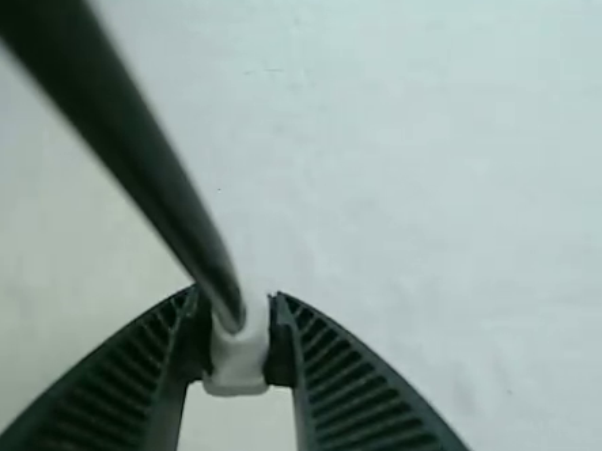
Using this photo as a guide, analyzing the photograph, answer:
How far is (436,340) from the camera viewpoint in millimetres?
219

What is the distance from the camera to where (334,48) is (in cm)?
29.2

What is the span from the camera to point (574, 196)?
0.826 ft

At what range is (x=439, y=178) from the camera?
0.835 ft

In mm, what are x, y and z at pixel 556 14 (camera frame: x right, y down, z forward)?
(123, -102, 307)

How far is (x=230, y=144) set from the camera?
0.26m

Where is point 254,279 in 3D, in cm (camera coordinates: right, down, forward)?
(-1.7, 2.0, 22.8)

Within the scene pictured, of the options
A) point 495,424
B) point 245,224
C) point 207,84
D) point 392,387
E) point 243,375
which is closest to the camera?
point 392,387

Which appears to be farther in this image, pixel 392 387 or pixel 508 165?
pixel 508 165

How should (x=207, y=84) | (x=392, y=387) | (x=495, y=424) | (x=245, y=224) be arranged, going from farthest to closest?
(x=207, y=84) → (x=245, y=224) → (x=495, y=424) → (x=392, y=387)

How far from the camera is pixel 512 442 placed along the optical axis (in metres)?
0.20

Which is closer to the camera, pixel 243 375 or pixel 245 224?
pixel 243 375

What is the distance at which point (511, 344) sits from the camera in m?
0.22

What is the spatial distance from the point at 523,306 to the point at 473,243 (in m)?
0.03

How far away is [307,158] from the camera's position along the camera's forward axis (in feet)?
0.84

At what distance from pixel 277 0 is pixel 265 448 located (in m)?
0.21

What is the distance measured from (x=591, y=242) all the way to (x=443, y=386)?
0.08m

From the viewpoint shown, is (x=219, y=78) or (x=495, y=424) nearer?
(x=495, y=424)

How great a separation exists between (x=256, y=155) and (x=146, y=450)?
0.592ft

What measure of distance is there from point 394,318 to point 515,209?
68mm

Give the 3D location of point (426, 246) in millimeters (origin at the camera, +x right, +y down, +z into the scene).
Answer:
(47, 8, 238)

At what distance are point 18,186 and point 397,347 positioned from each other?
162 mm

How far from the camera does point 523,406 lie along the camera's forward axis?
0.686 ft
